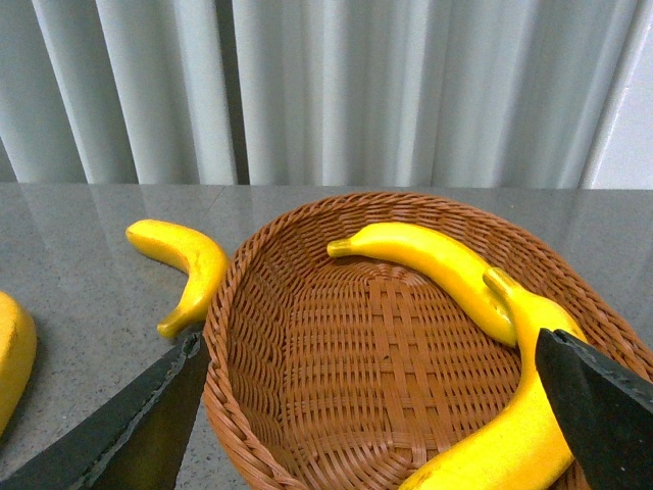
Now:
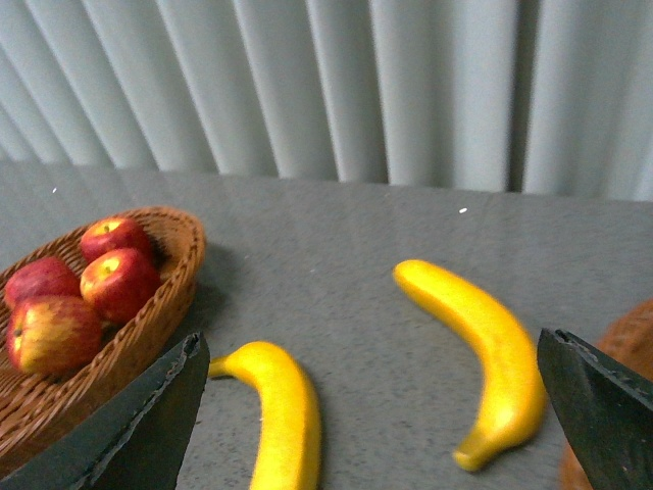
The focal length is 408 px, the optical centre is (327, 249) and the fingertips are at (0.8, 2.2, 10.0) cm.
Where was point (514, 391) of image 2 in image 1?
[205, 278]
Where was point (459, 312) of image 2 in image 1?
[173, 245]
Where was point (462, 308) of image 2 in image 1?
[176, 242]
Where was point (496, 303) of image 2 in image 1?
[201, 233]
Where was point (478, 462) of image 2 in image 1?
[173, 327]
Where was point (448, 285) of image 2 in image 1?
[168, 230]
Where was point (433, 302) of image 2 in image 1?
[155, 245]
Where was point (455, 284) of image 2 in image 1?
[173, 228]
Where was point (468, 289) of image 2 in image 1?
[182, 229]
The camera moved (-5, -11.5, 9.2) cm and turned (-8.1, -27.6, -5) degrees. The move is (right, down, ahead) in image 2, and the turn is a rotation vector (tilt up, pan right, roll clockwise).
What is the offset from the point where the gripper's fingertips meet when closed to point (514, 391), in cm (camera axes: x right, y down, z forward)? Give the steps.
In image 1: (205, 278)
Lens distortion: small
With the camera's turn undone = (205, 278) rotated by (8.1, 27.6, 5) degrees = (407, 217)
Disparity in y = 217 - 391 = -174 px
Pixels from centre = 217 - 249 = -32 px
Depth = (focal length * move down - pixels from centre * move ahead) / disparity = (408 * (-11.5) - (-32) * 9.2) / (-174) = (-4692 - (-294.4)) / (-174) = -4397.6 / (-174) = 25.3 cm
Right of the camera: about 11.8 cm
Down from the camera: about 8.9 cm
Offset = (right, down, depth) - fingertips = (11.8, 8.9, 25.3) - (0.8, 2.2, 10.0) = (11.0, 6.7, 15.3) cm
Is that point where the fingertips would close? no
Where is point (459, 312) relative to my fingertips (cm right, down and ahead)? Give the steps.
In image 1: (173, 245)
Lens distortion: small
With the camera's turn undone = (173, 245) rotated by (8.1, 27.6, 5) degrees = (379, 183)
Disparity in y = 183 - 312 = -129 px
Pixels from centre = 183 - 249 = -66 px
Depth = (focal length * move down - pixels from centre * move ahead) / disparity = (408 * (-11.5) - (-66) * 9.2) / (-129) = (-4692 - (-607.2)) / (-129) = -4084.8 / (-129) = 31.7 cm
Right of the camera = (x - centre x) * depth / focal length = (459 - 327) * 31.7 / 408 = 10.3 cm
Down from the camera = (y - centre y) * depth / focal length = (312 - 249) * 31.7 / 408 = 4.9 cm
Offset = (right, down, depth) - fingertips = (10.3, 4.9, 31.7) - (0.8, 2.2, 10.0) = (9.5, 2.7, 21.7) cm
Is that point where the fingertips would close? no
